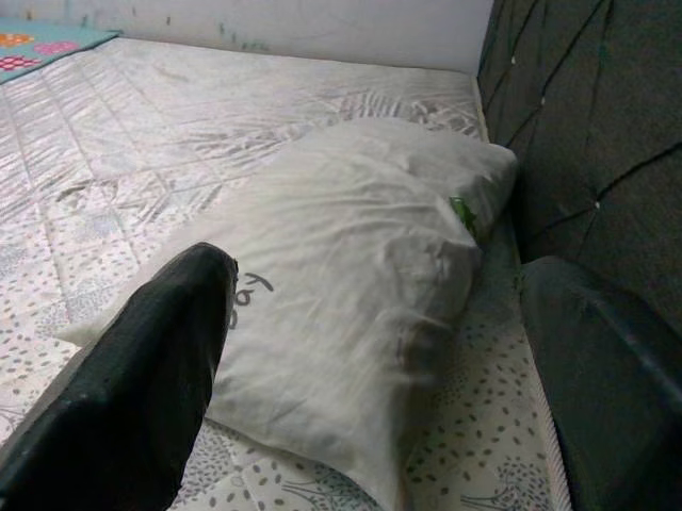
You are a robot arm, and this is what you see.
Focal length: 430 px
Q1. Say the depth of the spot at 204,77.
A1. 121.2 cm.

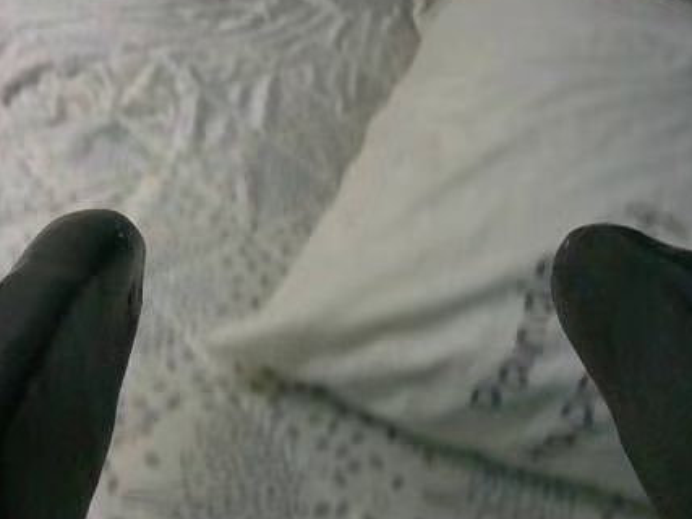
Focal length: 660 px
Q2. Say the depth of the spot at 127,164.
A2. 53.0 cm.

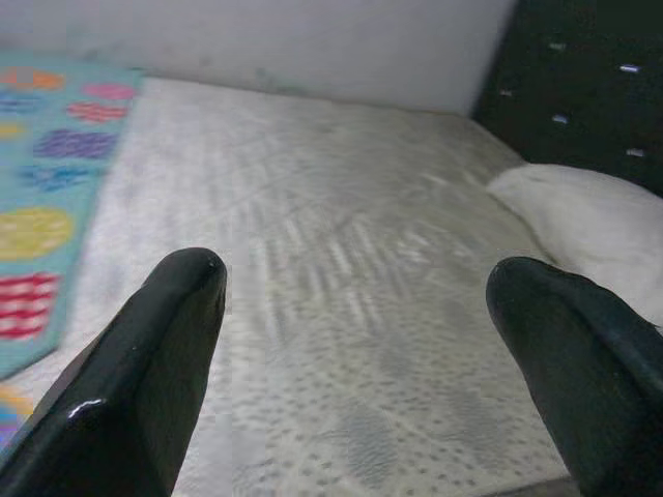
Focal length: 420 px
Q3. Say the depth of the spot at 470,367.
A3. 57.9 cm.

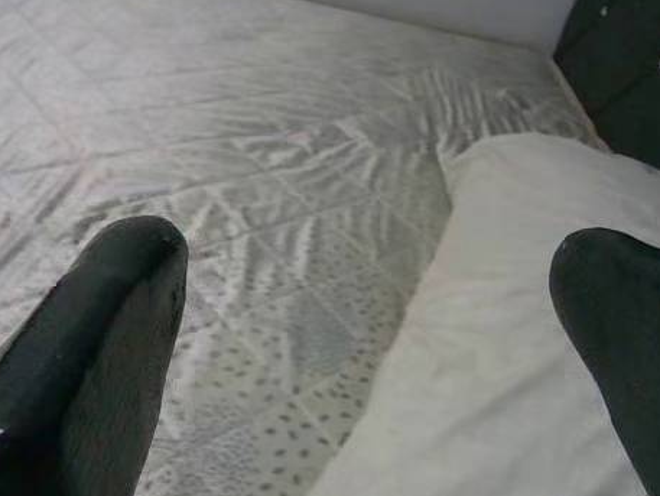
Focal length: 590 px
Q4. Say the depth of the spot at 198,151.
A4. 74.6 cm.

